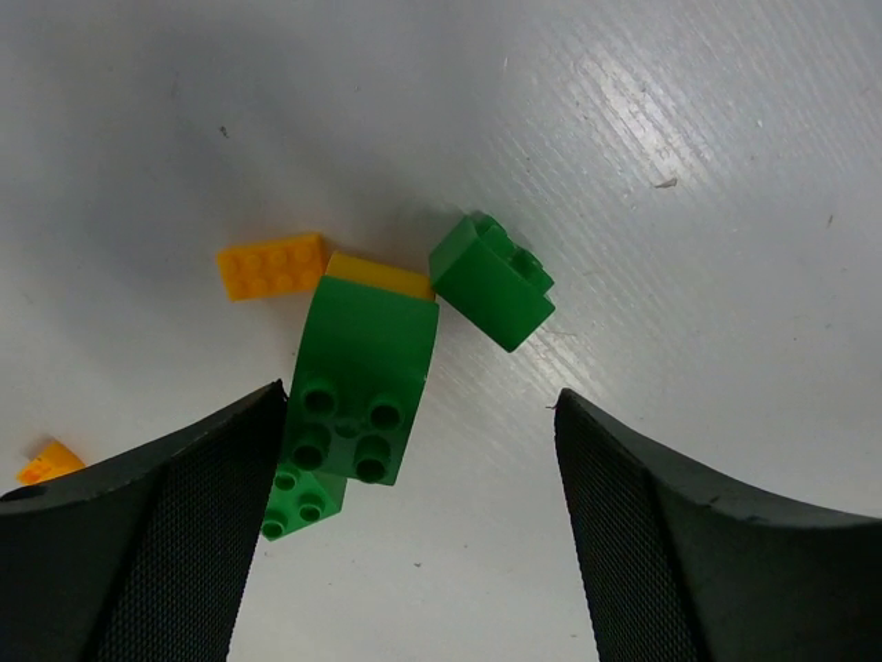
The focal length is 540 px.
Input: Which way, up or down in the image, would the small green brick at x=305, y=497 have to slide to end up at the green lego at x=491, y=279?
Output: Up
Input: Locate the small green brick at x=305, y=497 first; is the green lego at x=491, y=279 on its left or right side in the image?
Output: Right
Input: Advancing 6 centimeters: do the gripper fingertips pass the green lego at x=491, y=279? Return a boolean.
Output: True
